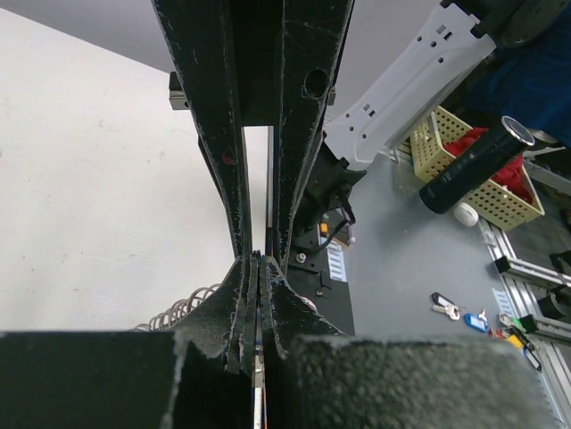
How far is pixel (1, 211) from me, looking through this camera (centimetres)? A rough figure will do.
40 cm
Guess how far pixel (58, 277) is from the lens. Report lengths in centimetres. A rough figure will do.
39 cm
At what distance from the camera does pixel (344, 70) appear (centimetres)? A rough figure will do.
77 cm
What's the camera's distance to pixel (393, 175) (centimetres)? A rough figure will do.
82 cm
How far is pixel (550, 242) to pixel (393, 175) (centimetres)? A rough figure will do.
305 cm
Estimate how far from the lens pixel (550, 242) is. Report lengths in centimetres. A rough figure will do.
319 cm
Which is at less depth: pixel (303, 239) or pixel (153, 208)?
Pixel (153, 208)
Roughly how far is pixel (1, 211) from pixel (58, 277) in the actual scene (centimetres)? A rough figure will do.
10 cm
